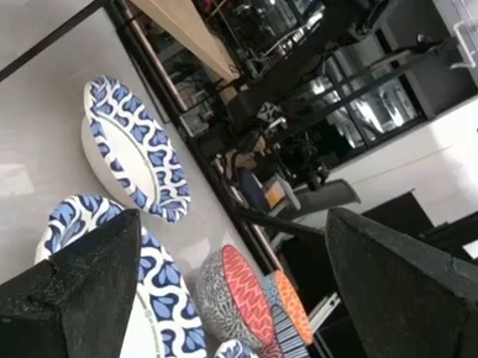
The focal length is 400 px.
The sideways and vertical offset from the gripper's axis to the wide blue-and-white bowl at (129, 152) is 4 inches left and 4 inches down.
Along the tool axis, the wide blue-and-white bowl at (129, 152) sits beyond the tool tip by 15 inches.
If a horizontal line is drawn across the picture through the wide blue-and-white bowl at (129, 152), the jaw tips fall below it.
